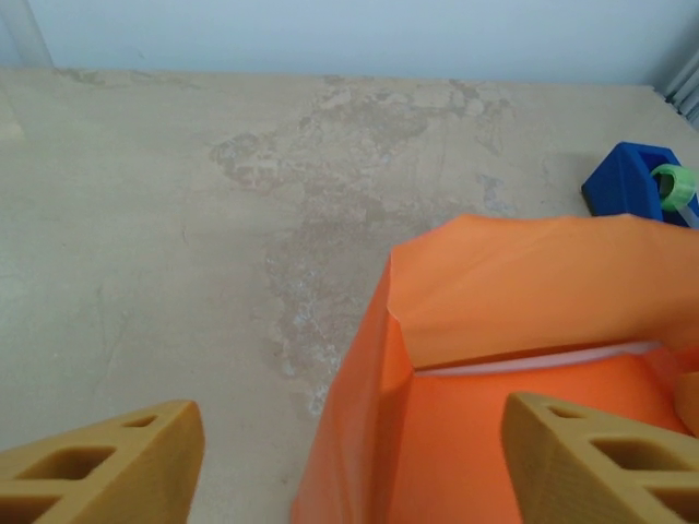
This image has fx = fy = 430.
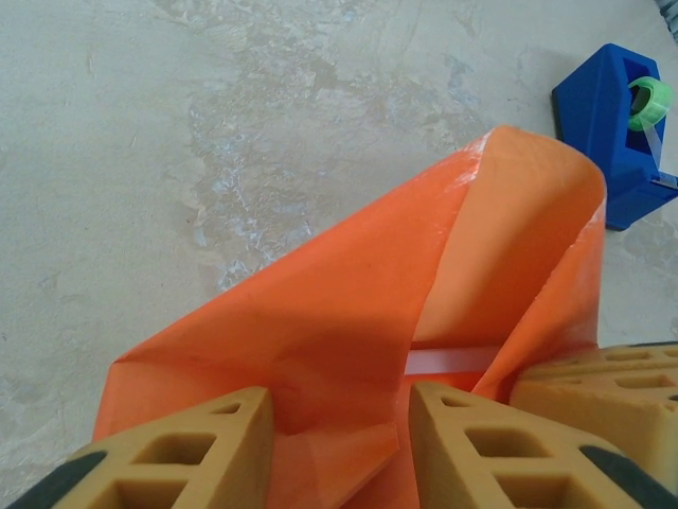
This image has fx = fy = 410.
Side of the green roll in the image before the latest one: right.
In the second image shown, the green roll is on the right.
